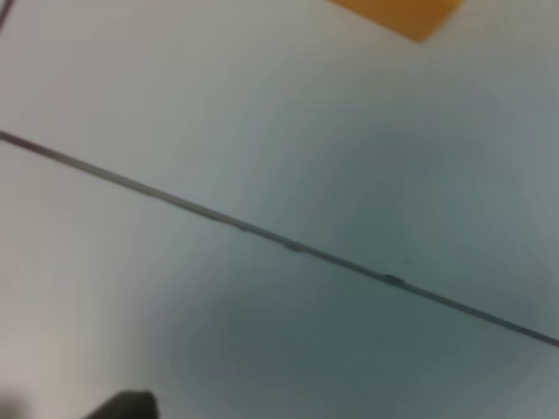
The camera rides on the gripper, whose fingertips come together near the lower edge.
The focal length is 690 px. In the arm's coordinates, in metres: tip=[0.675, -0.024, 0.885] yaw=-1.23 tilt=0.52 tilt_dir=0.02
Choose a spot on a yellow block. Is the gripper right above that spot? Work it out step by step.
Yellow block: pixel (409, 0)
Where the gripper would land: (302, 363)
Error right in the image ≈ 0.029 m
Error up in the image ≈ 0.116 m
Image right, in the arm's axes = (cos(yaw), sin(yaw)) = (cos(-1.23), sin(-1.23)) = (0.334, -0.942)
Image up, in the arm's axes = (-sin(yaw), cos(yaw)) = (0.942, 0.334)
Move = error right × image right + error up × image up = 0.029 × (0.334, -0.942) + 0.116 × (0.942, 0.334) = (0.119, 0.011) m
Goal = tip + move = (0.675, -0.024) + (0.119, 0.011) = (0.794, -0.013) m
Distance to move = √(0.119² + 0.011²) = 0.120 m
Lined up (within 0.02 m)? 0.120 ≥ 0.02, so no
